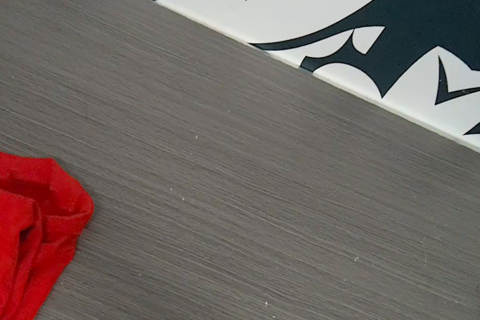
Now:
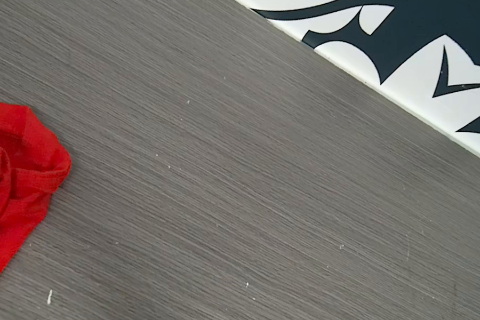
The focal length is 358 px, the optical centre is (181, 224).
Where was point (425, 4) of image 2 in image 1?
[414, 21]
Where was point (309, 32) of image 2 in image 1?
[306, 58]
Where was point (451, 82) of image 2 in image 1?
[451, 88]
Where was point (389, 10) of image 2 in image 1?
[380, 30]
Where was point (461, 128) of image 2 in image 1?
[468, 131]
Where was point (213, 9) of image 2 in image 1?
[213, 50]
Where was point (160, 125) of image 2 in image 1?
[172, 161]
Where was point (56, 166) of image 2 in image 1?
[80, 210]
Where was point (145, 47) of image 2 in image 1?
[153, 92]
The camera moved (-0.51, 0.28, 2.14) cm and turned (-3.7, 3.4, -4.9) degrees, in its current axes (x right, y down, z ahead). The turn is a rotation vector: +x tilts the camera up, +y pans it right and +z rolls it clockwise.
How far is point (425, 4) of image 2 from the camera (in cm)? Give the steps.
In image 1: (414, 21)
Lens distortion: small, but non-square pixels can throw off triangulation
Depth by eye ~ 39.3 cm
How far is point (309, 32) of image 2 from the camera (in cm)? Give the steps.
In image 1: (306, 58)
Lens distortion: small, but non-square pixels can throw off triangulation
Depth by eye ~ 46.0 cm
